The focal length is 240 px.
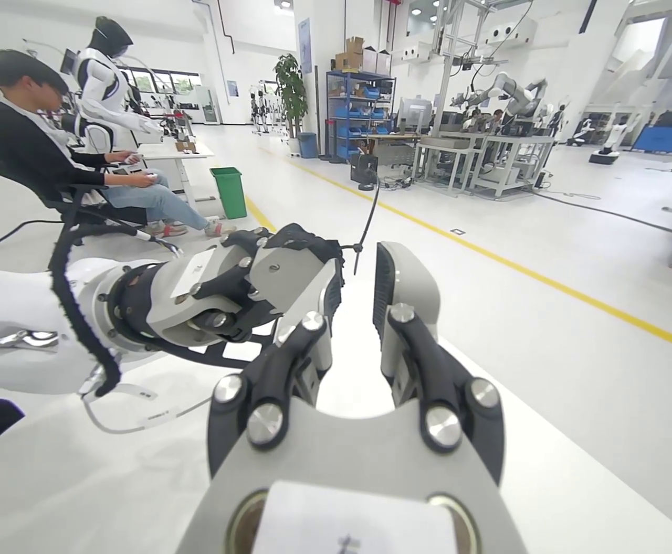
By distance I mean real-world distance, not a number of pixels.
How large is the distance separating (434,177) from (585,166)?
382.7 cm

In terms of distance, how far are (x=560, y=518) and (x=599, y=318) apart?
5.970 feet

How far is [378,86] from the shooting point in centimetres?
457.6

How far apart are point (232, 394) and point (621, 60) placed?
28.153 feet

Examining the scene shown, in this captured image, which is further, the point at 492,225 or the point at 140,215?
the point at 492,225

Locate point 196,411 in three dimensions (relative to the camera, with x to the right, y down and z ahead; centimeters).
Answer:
(-22.0, 21.0, 32.2)

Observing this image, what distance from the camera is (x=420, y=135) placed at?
12.853 ft

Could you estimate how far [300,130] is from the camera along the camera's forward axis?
16.825 ft

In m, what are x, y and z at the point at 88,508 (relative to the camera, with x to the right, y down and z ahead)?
(-0.277, 0.258, 0.235)

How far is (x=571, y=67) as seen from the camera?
4933mm

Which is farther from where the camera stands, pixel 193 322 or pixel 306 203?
pixel 306 203

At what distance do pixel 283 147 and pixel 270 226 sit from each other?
413.6 cm

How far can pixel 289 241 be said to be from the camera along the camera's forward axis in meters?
0.12

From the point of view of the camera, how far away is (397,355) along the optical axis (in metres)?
0.08

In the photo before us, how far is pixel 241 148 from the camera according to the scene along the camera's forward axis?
5.13 m

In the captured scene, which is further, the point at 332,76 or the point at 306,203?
the point at 332,76

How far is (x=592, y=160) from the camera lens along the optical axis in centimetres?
539.1
